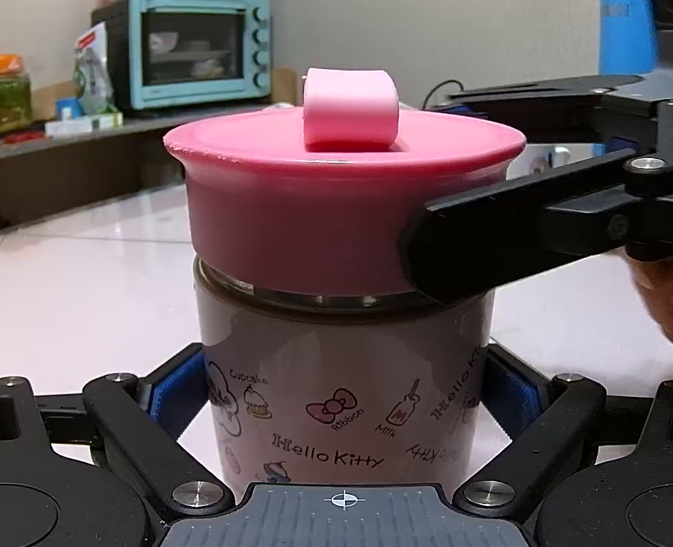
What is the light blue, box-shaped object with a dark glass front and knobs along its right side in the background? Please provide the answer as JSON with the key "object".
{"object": "toaster oven"}

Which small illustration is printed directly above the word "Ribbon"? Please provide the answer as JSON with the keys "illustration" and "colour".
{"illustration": "bow", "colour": "pink"}

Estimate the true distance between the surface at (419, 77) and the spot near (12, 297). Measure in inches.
38.6 inches

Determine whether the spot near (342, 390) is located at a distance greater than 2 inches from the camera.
Yes

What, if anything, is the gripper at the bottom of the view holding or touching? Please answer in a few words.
A white cartoon-printed container

